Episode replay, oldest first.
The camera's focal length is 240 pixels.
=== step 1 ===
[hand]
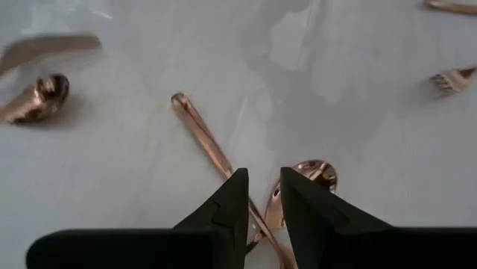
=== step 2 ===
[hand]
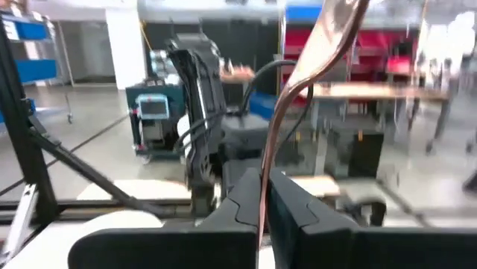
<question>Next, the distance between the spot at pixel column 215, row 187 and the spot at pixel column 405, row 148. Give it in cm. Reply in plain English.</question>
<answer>About 365.7 cm, straight-line.</answer>
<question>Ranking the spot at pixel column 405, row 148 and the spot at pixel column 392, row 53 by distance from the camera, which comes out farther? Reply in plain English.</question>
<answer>The spot at pixel column 392, row 53 is further.</answer>
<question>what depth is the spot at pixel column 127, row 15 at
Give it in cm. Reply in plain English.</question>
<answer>The spot at pixel column 127, row 15 sits about 443.0 cm away.</answer>
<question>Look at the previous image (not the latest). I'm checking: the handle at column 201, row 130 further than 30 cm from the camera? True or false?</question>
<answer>False</answer>
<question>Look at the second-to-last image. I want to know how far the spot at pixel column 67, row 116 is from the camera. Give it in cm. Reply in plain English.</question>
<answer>The depth is 17.2 cm.</answer>
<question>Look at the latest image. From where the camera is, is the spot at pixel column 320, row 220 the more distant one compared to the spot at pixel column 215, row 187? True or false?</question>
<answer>False</answer>
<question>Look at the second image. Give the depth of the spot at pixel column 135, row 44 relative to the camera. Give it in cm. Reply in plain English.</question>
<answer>457.7 cm or so.</answer>
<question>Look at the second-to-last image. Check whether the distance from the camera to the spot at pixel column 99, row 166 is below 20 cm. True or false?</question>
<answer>True</answer>
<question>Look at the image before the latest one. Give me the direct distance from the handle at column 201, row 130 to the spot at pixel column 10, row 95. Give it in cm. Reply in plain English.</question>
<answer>My estimate is 14.1 cm.</answer>
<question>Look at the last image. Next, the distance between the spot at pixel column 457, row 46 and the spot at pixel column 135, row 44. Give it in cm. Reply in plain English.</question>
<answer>Roughly 503.9 cm in a straight line.</answer>
